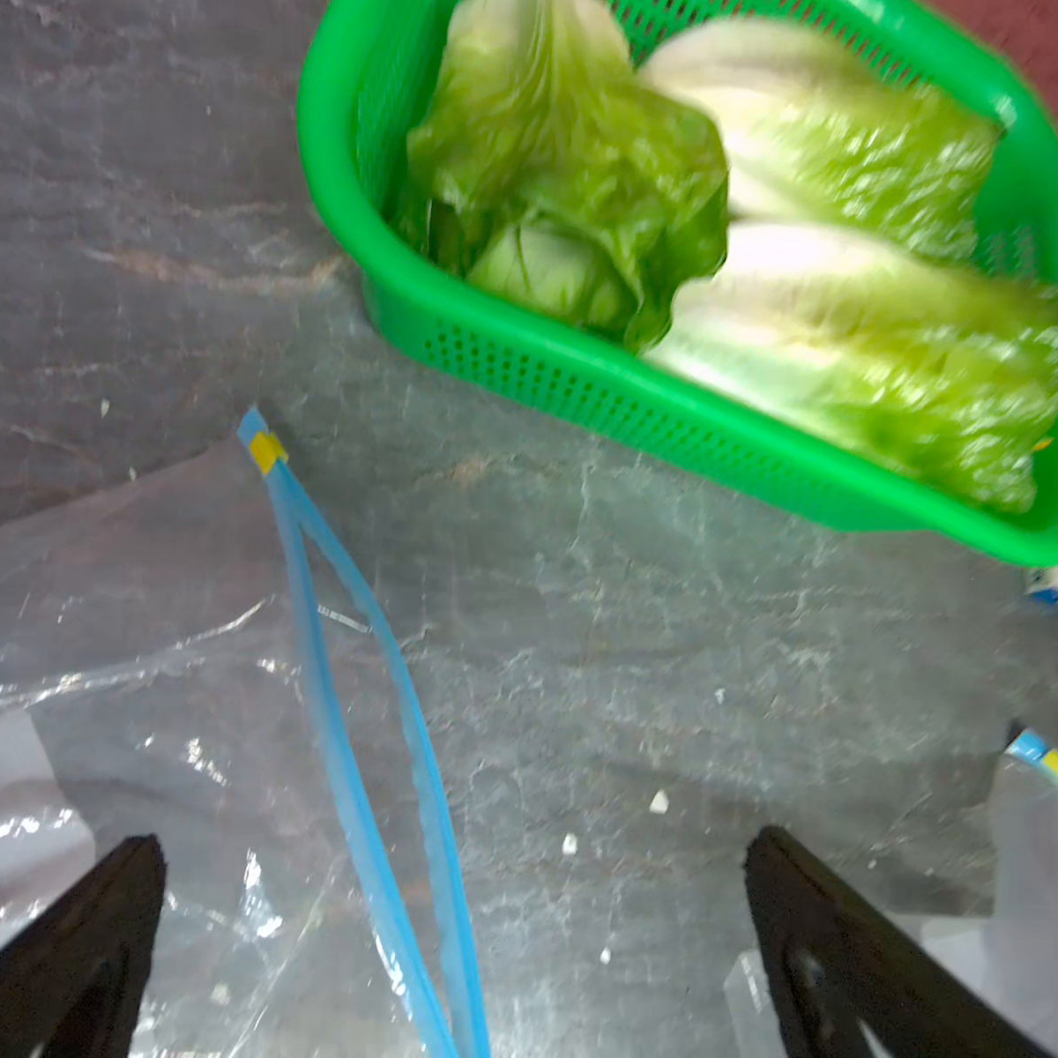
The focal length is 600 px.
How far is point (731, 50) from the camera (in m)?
0.270
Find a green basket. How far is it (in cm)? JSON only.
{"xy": [375, 56], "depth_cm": 21.2}
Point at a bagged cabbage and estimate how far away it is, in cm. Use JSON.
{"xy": [562, 200], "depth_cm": 19.7}
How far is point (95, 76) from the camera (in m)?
0.273
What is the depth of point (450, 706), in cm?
25.6
